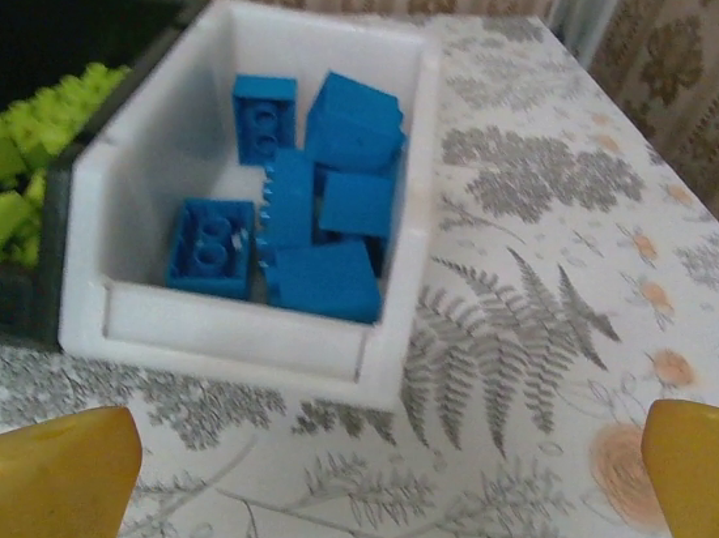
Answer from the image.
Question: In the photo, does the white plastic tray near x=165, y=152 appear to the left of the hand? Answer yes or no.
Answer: yes

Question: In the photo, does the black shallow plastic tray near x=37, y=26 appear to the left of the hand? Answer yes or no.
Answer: yes

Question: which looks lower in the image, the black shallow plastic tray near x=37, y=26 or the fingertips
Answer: the fingertips

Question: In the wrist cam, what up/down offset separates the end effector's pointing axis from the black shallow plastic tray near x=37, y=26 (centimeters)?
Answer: up by 5.9 cm

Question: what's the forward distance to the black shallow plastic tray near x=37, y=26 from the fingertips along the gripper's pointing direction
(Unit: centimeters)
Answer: roughly 22.4 cm

